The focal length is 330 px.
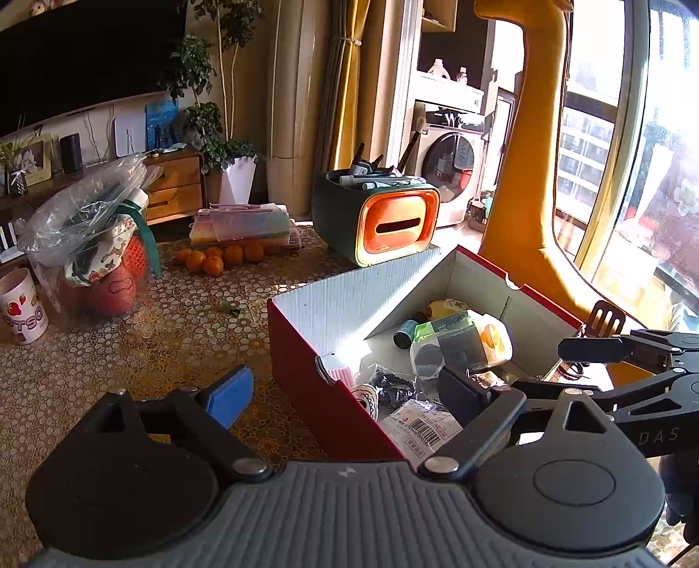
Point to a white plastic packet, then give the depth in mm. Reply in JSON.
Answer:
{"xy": [459, 345], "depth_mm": 335}

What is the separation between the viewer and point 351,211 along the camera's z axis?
49.4 cm

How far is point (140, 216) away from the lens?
0.358 m

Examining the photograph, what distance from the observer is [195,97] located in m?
1.420

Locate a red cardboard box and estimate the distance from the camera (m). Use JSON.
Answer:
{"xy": [306, 363], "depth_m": 0.262}

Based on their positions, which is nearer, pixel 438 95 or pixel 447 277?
pixel 447 277

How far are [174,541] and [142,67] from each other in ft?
6.493

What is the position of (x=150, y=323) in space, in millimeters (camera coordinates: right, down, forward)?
(-277, 46, 407)

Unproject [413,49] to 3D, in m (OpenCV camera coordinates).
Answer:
(0.360, -1.268, 1.346)

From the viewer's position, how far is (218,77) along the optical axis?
1.390 metres

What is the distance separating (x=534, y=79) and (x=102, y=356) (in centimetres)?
96.4

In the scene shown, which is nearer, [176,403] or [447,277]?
[176,403]

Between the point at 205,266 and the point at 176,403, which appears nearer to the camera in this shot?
the point at 176,403

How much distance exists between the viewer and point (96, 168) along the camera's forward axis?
1257 millimetres

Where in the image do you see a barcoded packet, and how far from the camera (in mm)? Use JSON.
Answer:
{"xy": [422, 426], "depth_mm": 227}

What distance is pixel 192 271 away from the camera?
1.691ft

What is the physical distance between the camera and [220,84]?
141.9cm

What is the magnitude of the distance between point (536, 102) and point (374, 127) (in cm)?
110.1

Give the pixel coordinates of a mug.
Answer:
(20, 310)

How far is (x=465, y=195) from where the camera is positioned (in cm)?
217.5

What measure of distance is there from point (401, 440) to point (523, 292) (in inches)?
9.76
